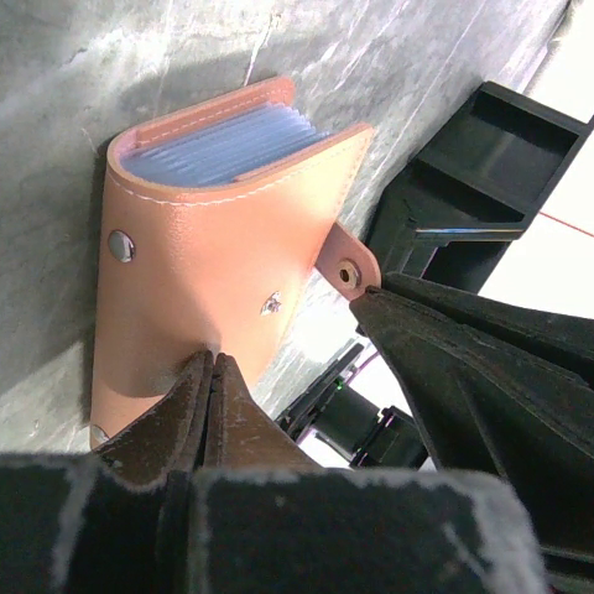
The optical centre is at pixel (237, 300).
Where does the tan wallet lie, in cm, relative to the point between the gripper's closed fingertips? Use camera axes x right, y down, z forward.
[0.0, -2.9, -3.5]

